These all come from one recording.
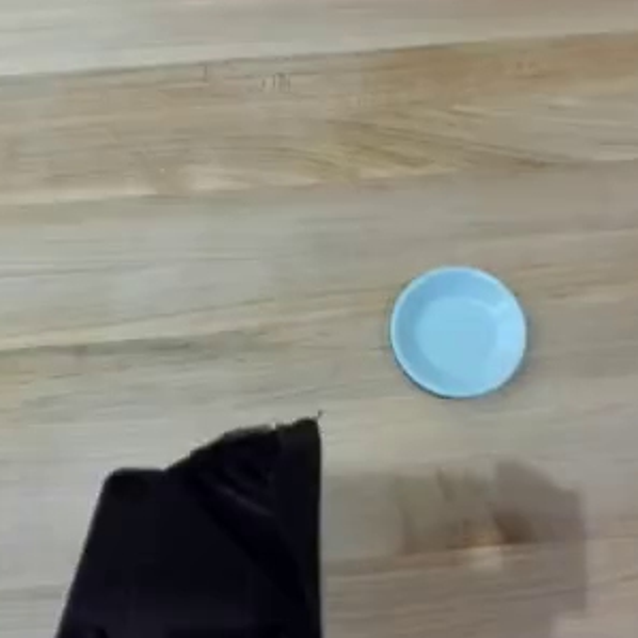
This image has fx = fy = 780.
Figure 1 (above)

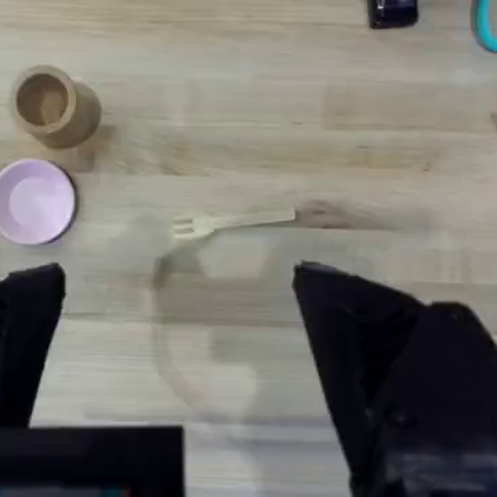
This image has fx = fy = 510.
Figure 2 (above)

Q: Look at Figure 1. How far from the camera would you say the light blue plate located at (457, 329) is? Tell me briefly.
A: Looking through the camera, the light blue plate located at (457, 329) is about 0.464 m away.
